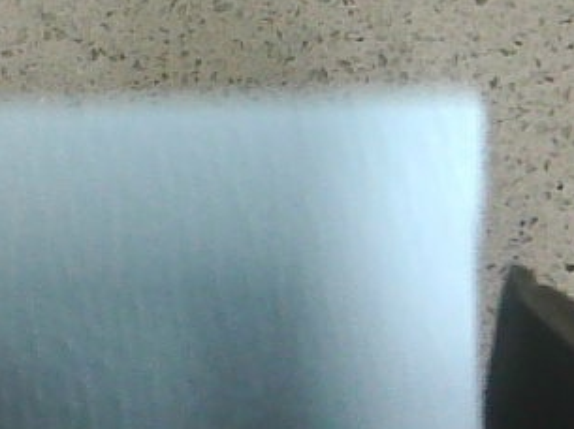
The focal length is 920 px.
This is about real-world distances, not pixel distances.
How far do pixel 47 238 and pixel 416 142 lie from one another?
4.3cm

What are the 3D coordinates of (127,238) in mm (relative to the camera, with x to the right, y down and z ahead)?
(-18, 3, 103)

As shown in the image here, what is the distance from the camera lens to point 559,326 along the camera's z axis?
0.322ft

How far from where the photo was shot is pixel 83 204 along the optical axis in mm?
104

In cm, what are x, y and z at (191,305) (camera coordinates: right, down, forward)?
(-1.1, 1.0, 10.2)

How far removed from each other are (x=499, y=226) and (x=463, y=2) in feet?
0.181

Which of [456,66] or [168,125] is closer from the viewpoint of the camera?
[168,125]

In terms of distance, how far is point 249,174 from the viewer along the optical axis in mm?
103

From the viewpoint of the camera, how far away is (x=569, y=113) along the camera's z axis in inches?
8.65

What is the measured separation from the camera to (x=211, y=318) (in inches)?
3.98

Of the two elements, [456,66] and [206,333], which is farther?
[456,66]

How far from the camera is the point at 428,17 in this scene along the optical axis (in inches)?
8.93

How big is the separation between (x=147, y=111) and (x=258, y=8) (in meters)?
0.135

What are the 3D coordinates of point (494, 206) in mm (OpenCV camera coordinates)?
(48, -2, 220)

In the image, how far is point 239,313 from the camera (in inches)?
3.98

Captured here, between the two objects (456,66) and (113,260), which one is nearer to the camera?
(113,260)

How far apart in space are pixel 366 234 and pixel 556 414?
0.086ft

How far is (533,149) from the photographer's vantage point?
220 mm

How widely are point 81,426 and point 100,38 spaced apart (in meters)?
0.157

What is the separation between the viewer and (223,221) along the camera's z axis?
103 mm
